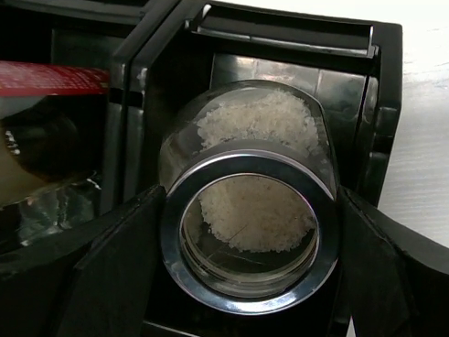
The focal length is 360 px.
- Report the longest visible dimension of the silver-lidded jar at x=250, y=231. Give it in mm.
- About 99 millimeters
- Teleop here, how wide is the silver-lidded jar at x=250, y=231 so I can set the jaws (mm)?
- About 60 millimeters
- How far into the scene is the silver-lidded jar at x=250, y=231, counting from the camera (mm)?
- About 142 millimeters
